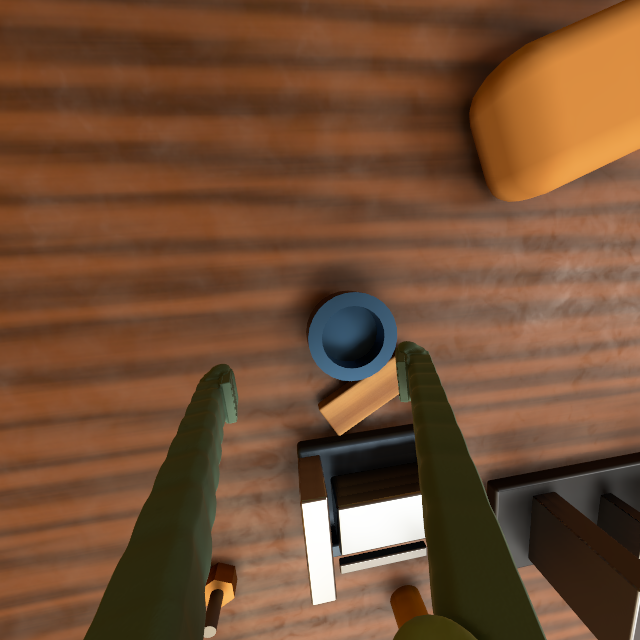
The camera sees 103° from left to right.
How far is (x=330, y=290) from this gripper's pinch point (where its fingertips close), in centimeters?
12.8

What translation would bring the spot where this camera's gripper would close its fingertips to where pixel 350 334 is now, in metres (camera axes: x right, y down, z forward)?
(0.043, -0.030, 0.097)

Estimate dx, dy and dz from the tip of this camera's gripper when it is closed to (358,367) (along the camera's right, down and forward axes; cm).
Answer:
(5.0, 0.9, 7.8)

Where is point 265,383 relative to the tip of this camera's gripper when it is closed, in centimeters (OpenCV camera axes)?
(-6.8, 3.4, 10.2)

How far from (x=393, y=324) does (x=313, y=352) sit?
101 mm

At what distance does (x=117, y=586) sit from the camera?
5.9 centimetres

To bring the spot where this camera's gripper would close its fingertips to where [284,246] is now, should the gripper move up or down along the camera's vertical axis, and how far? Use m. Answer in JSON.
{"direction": "up", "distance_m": 0.138}

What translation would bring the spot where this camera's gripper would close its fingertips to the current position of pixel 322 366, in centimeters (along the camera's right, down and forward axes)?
(0.6, 0.7, 7.1)

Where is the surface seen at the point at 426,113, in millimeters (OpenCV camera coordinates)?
(127, -246, 301)

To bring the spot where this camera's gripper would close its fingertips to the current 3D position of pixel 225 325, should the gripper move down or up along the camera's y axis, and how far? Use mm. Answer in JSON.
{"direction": "up", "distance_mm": 42}

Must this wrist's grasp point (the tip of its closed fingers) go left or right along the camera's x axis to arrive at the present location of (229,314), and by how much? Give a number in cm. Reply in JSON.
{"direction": "left", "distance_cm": 10.8}

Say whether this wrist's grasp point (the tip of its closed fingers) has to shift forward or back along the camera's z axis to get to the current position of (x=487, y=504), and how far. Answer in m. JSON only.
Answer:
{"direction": "back", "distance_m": 0.159}

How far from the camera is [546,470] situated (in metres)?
0.41

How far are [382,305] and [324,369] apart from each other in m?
0.10

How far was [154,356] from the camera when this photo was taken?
308 millimetres

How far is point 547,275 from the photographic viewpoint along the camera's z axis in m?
0.36

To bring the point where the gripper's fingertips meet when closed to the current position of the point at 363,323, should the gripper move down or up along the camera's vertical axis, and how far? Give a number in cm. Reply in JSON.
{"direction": "up", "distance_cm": 4.4}

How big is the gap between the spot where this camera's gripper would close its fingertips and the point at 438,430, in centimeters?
13.6

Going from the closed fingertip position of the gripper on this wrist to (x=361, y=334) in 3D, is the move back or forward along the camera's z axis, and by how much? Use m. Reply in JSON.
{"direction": "forward", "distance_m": 0.099}

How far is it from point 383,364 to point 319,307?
10.5cm
